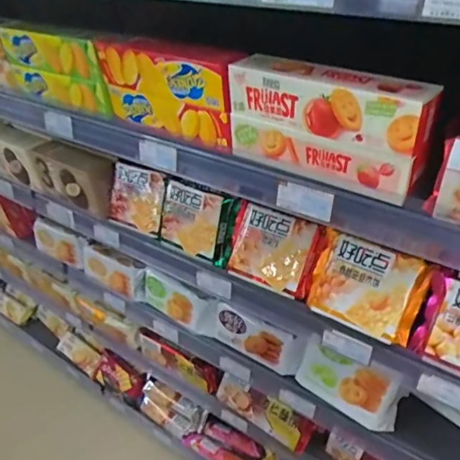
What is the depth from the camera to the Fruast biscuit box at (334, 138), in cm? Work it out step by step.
Edge pixels: (229, 107), (429, 145)
True size across the line of sight ≈ 22.6 cm
Size in the image = √((429 − 229)² + (145 − 107)²) = 204 px
Focal length ≈ 440 px
Depth = focal length × true size / size in the image = 440 × 22.6 / 204 = 48.7 cm
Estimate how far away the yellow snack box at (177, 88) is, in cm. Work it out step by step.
Edge pixels: (94, 40), (239, 59)
True size across the line of sight ≈ 19.5 cm
Size in the image = √((239 − 94)² + (59 − 40)²) = 146 px
Depth = focal length × true size / size in the image = 440 × 19.5 / 146 = 58.8 cm
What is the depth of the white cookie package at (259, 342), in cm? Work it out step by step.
Edge pixels: (203, 319), (300, 363)
True size across the line of sight ≈ 20.5 cm
Size in the image = √((300 − 203)² + (363 − 319)²) = 107 px
Depth = focal length × true size / size in the image = 440 × 20.5 / 107 = 84.3 cm
